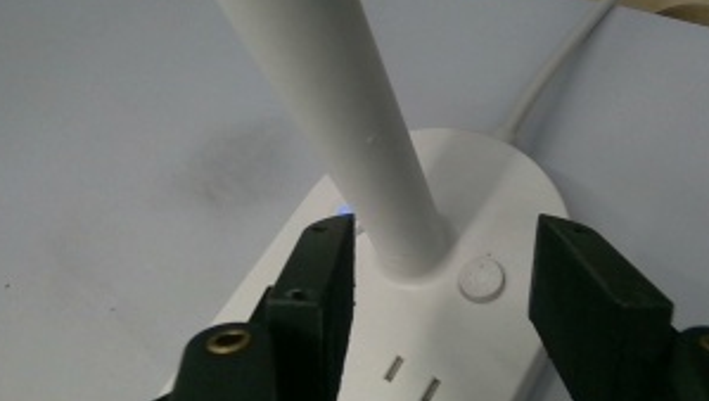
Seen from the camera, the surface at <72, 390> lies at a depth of 21.9 cm.
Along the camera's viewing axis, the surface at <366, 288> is 16.5 cm out.
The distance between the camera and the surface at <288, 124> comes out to 25.7 cm.
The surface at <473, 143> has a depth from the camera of 18.2 cm.
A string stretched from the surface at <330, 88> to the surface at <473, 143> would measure 9.8 cm.
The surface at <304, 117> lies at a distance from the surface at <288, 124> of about 15.9 cm.
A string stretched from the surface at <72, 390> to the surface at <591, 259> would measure 22.0 cm.
